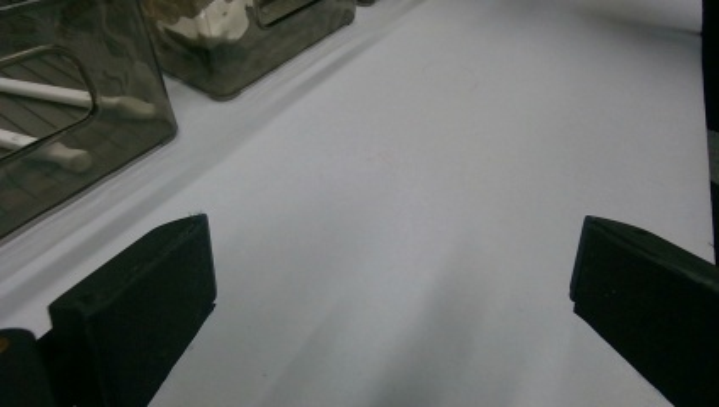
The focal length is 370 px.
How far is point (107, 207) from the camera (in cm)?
16.3
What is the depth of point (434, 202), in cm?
18.5
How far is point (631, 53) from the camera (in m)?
0.314
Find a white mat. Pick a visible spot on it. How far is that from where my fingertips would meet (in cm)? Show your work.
Where the fingertips would meet: at (390, 228), depth ≈ 11.4 cm
White mat: at (441, 170), depth ≈ 20.0 cm
Ahead = object depth - fingertip depth = 20.0 - 11.4 = 8.6 cm
Right of the fingertips ≈ 3.5 cm
Down from the fingertips ≈ -2.6 cm
Total distance = √(ahead² + right² + down²) = √(8.6² + 3.5² + (-2.6)²) = 9.6 cm
